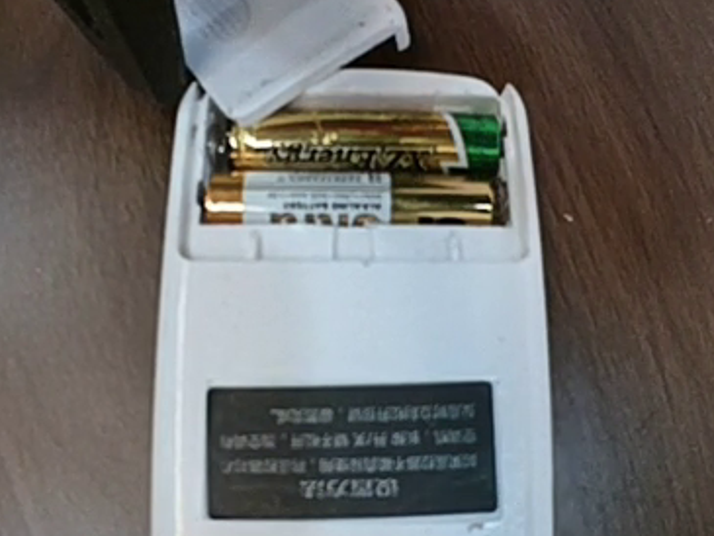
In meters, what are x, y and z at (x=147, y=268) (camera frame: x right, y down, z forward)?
(-0.034, 0.000, 0.105)

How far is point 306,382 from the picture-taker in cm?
8.3

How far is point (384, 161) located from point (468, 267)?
0.068 ft

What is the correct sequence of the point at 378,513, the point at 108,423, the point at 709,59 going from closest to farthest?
1. the point at 378,513
2. the point at 108,423
3. the point at 709,59

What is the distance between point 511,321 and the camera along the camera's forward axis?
0.286 ft

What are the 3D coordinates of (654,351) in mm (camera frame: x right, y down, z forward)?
(52, 14, 108)

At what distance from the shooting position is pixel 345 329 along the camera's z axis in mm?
86

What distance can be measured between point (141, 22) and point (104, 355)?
0.172 ft

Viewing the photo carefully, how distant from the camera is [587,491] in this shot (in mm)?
101

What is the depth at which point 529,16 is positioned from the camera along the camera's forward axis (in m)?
0.123

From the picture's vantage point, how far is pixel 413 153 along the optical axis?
0.322ft

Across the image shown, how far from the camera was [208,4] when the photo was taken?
0.105 metres

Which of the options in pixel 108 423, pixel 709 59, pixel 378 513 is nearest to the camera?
pixel 378 513

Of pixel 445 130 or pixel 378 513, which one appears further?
pixel 445 130

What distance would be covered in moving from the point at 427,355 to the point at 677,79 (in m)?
0.086

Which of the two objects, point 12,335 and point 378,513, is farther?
point 12,335

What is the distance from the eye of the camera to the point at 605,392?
0.346 feet

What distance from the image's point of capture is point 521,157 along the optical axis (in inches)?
3.89

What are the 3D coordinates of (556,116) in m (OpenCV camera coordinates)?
(0.037, -0.028, 0.118)

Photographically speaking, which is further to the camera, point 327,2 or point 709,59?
point 709,59

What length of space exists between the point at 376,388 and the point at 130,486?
4.4 centimetres
